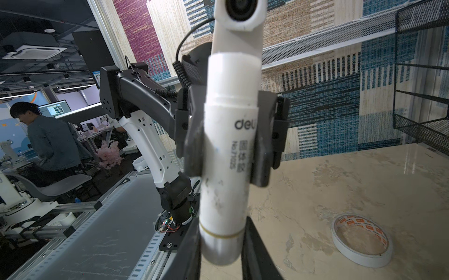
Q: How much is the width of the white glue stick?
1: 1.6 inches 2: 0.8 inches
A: 2
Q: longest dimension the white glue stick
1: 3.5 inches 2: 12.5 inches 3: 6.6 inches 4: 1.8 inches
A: 1
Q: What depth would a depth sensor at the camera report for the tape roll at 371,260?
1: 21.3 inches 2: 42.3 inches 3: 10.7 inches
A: 3
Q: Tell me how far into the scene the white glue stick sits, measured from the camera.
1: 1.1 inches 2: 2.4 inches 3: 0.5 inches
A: 2
